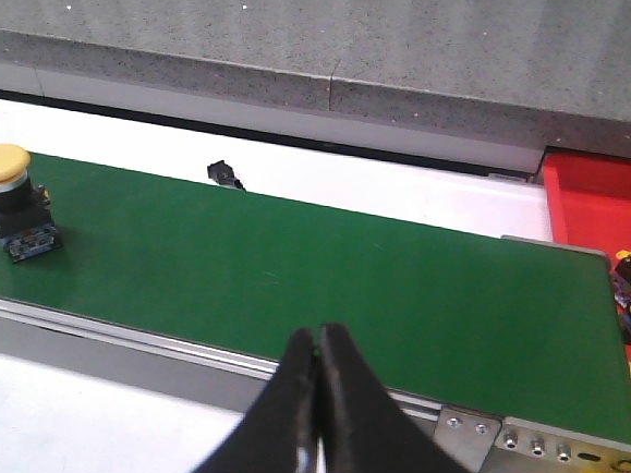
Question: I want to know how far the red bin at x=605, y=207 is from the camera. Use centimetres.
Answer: Approximately 54.2 cm.

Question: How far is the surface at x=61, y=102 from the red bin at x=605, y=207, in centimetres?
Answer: Approximately 62.3 cm.

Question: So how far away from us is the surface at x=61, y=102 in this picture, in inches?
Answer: Approximately 25.6 in.

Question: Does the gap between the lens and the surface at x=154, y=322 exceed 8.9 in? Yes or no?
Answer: Yes.

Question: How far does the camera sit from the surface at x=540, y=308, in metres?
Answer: Approximately 0.359 m.

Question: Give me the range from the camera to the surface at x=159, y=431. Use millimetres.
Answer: Approximately 363 mm.

